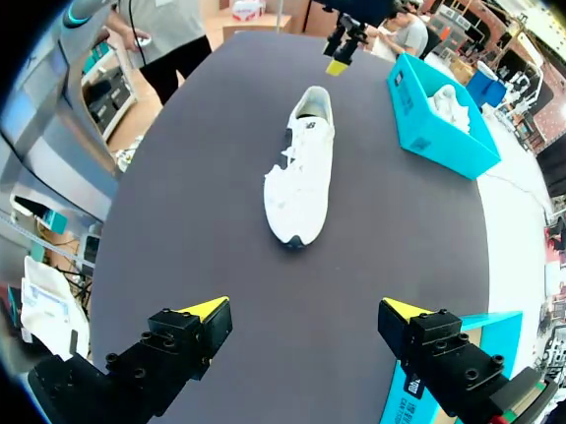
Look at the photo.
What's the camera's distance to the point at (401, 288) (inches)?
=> ~12.8 inches
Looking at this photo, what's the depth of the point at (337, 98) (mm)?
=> ~493 millimetres
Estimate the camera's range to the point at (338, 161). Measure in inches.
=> ~16.3 inches
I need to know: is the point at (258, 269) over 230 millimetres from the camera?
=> yes
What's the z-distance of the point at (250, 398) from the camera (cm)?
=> ~24.3 centimetres
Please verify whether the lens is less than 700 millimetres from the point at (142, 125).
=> no
